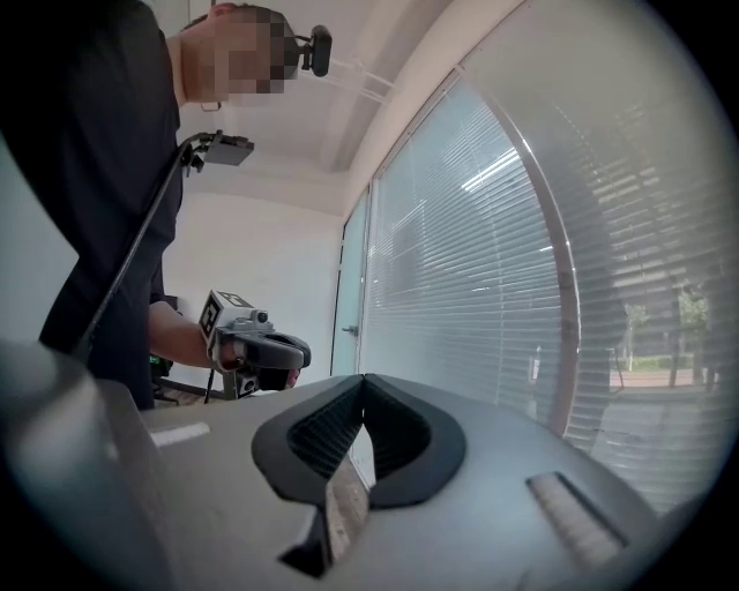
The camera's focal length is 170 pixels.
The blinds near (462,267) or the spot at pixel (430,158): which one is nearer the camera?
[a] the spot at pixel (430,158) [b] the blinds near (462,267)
[b]
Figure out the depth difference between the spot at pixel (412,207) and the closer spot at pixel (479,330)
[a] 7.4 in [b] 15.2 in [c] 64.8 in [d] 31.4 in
[b]
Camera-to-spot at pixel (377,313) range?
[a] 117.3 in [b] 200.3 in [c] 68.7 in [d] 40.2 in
[d]
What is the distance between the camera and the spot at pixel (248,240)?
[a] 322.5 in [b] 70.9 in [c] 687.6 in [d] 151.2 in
[b]
